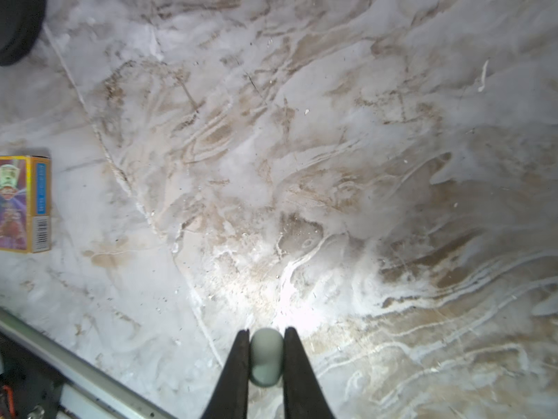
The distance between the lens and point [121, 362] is 21.5 centimeters.
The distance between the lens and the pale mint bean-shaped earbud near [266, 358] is 8.3 centimeters.
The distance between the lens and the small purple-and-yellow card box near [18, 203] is 21.4 centimeters.
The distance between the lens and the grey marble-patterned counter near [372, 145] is 16.8 centimeters.
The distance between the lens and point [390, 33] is 16.4 centimeters.
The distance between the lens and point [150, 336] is 20.8 centimeters.
